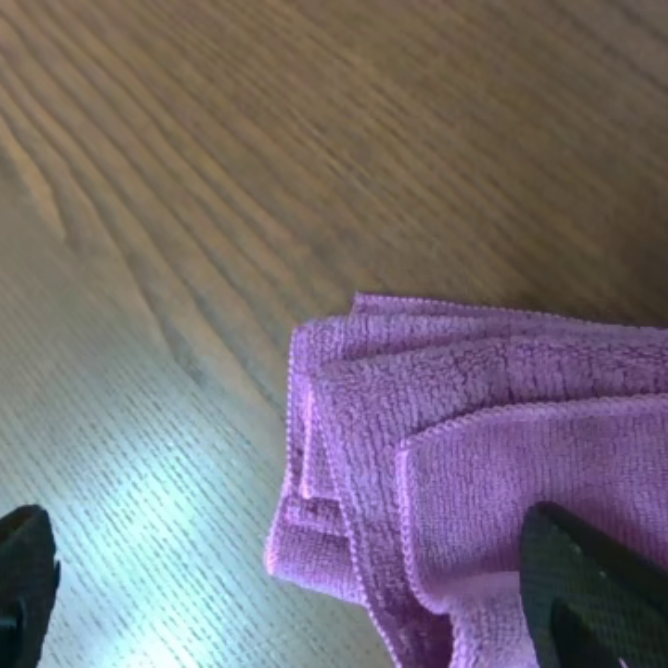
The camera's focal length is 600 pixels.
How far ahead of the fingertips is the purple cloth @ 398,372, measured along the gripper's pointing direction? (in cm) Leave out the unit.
8.3
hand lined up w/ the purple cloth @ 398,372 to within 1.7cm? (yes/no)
no
